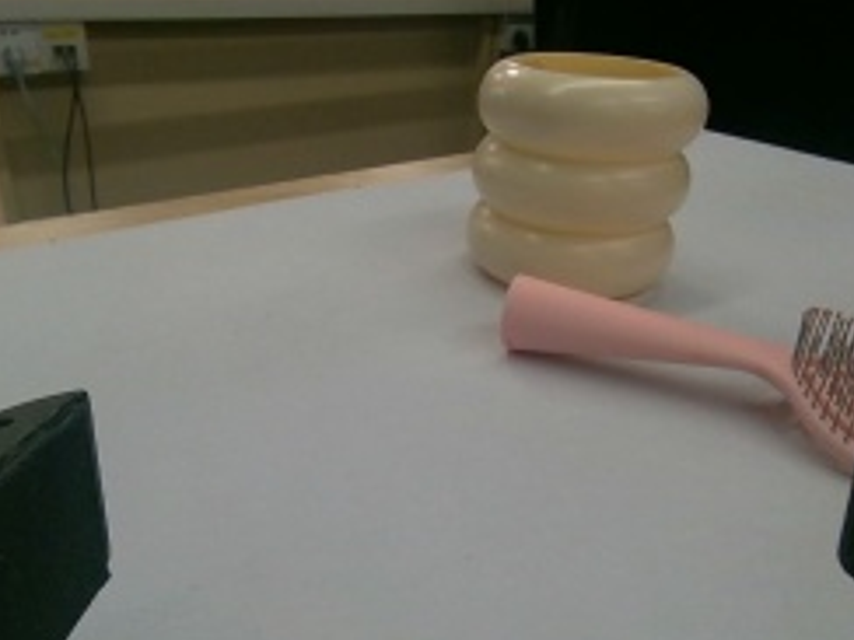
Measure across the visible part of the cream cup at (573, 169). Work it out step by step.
Actual span ≈ 9.7 cm
Edge pixels: (475, 155), (686, 187)
Span in the image = √((686 − 475)² + (187 − 155)²) = 213 px
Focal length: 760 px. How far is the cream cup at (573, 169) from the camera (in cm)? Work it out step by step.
Distance from the camera = focal length × actual span ÷ span in the image = 760 × 9.7 ÷ 213 = 34.6 cm
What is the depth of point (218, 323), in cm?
33.3
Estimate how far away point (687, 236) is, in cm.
45.9
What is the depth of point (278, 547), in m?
0.213
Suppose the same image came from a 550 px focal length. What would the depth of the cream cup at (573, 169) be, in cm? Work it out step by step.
Distance from the camera = focal length × actual span ÷ span in the image = 550 × 9.7 ÷ 213 = 25.0 cm
